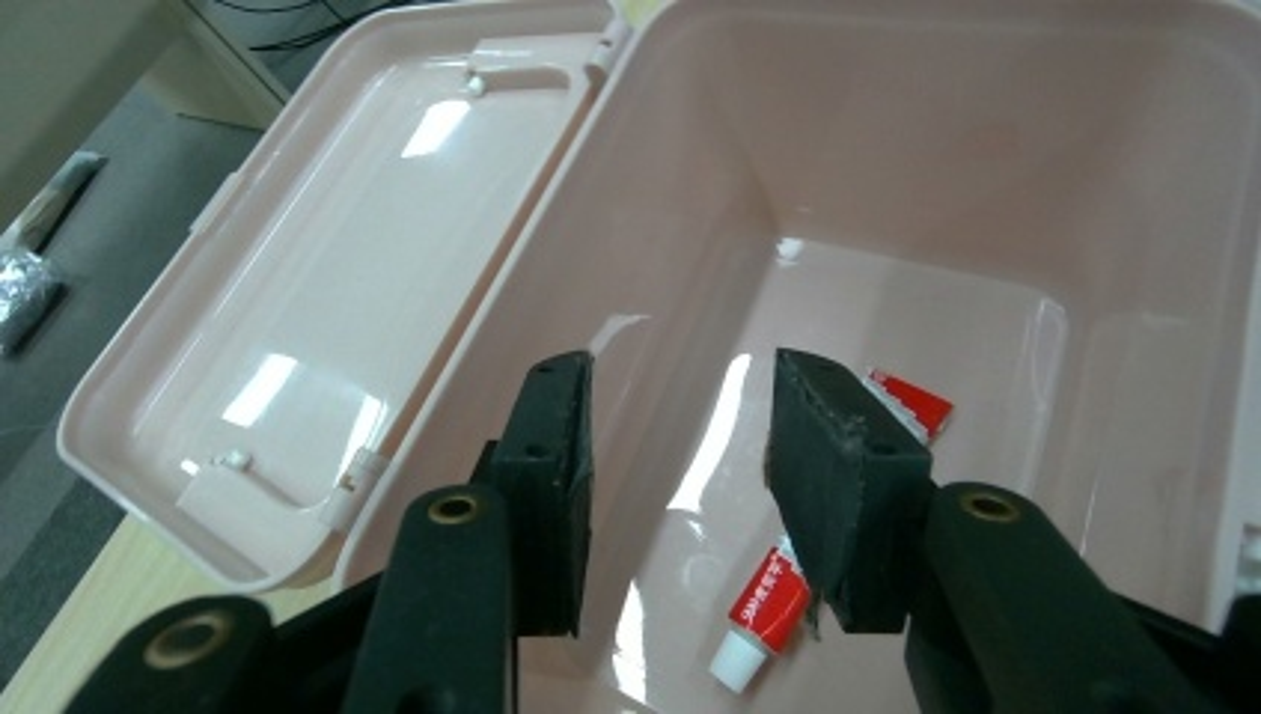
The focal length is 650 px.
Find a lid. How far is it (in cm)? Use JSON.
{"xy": [739, 661], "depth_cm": 22.0}
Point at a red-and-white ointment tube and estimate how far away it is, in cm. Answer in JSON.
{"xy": [768, 611], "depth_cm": 22.0}
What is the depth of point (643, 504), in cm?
26.7
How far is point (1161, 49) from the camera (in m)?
0.159
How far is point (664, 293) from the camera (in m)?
0.266
